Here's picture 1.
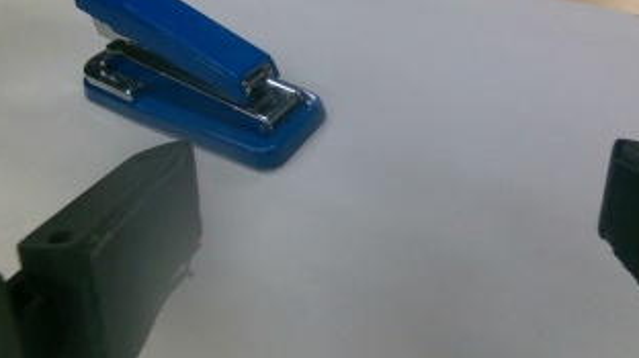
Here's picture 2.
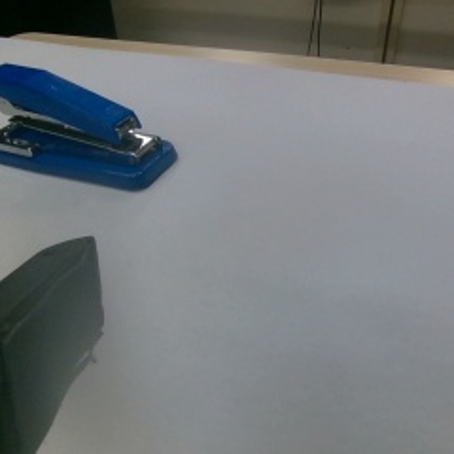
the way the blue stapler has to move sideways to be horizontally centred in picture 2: right.
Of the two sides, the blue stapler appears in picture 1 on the left.
